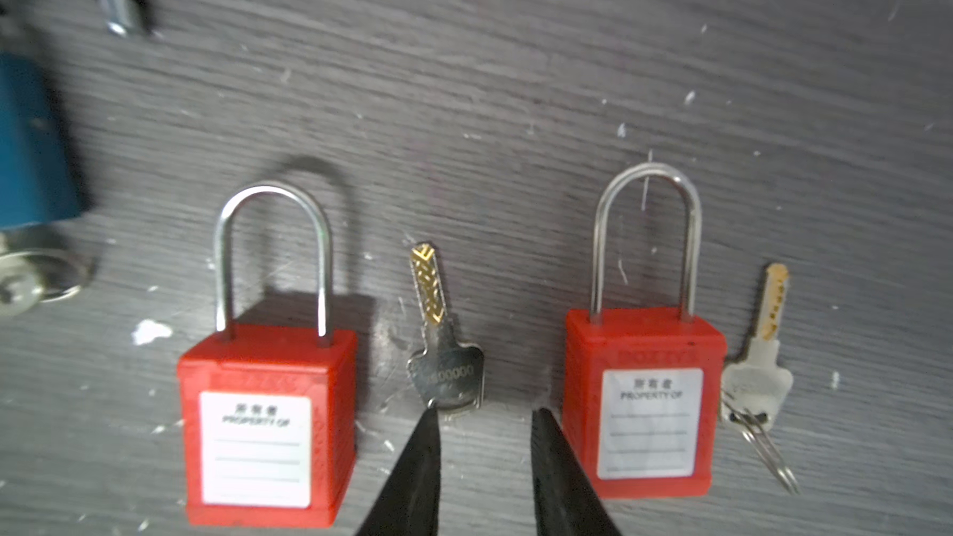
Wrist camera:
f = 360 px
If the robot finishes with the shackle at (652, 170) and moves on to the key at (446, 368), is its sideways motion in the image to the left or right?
left

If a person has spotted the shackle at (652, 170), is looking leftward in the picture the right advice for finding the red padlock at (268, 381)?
yes

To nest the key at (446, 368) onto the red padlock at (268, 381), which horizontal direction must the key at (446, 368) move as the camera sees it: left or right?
left

